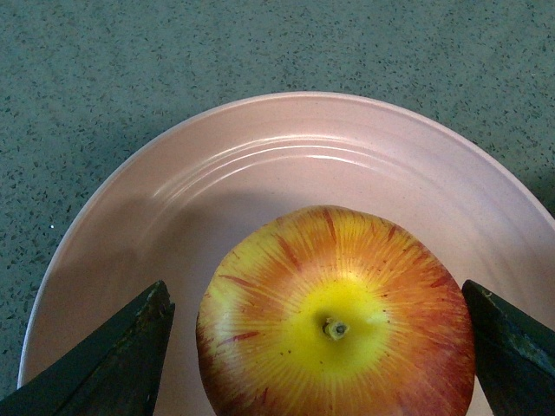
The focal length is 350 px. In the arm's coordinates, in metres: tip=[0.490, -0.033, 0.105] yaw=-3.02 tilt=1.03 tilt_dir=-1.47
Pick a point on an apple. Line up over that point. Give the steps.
Apple: at (336, 325)
Where the gripper would land: (307, 285)
Gap right in the image ~ 0.003 m
Gap up in the image ~ -0.015 m
Image right, in the arm's axes = (cos(yaw), sin(yaw)) = (cos(-3.02), sin(-3.02)) = (-0.993, -0.121)
Image up, in the arm's axes = (-sin(yaw), cos(yaw)) = (0.121, -0.993)
Move = gap right * image right + gap up * image up = 0.003 * (-0.993, -0.121) + (-0.015) * (0.121, -0.993) = (-0.005, 0.015) m
New position = tip + move = (0.490, -0.033) + (-0.005, 0.015) = (0.485, -0.018) m
Distance to move = sqrt((-0.005)**2 + 0.015**2) = 0.016 m
Lined up already (within 0.02 m)? 0.016 < 0.02, so yes
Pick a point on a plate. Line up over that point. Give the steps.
Plate: at (261, 165)
Where the gripper would land: (307, 285)
Gap right in the image ~ -0.014 m
Gap up in the image ~ 0.065 m
Image right, in the arm's axes = (cos(yaw), sin(yaw)) = (cos(-3.02), sin(-3.02)) = (-0.993, -0.121)
Image up, in the arm's axes = (-sin(yaw), cos(yaw)) = (0.121, -0.993)
Move = gap right * image right + gap up * image up = -0.014 * (-0.993, -0.121) + 0.065 * (0.121, -0.993) = (0.022, -0.063) m
New position = tip + move = (0.490, -0.033) + (0.022, -0.063) = (0.512, -0.096) m
Distance to move = sqrt(0.022**2 + (-0.063)**2) = 0.067 m
Lined up already (within 0.02 m)? 0.067 >= 0.02, so no
